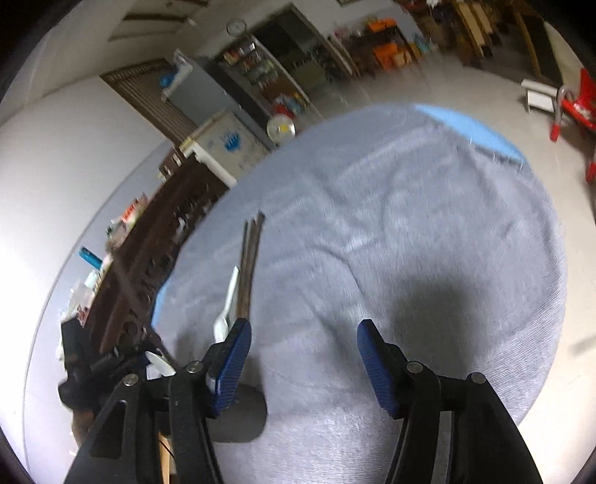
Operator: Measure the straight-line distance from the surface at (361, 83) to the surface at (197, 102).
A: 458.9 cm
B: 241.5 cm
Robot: B
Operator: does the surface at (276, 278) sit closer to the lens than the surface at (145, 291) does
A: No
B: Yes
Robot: B
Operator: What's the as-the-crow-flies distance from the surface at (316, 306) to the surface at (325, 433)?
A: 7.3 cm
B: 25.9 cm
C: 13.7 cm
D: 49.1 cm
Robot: C
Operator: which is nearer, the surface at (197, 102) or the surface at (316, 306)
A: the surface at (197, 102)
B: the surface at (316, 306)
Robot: B
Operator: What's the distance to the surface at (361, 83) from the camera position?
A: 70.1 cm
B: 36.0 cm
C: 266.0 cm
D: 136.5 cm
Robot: C
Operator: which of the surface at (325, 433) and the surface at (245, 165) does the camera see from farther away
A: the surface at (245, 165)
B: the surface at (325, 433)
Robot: A
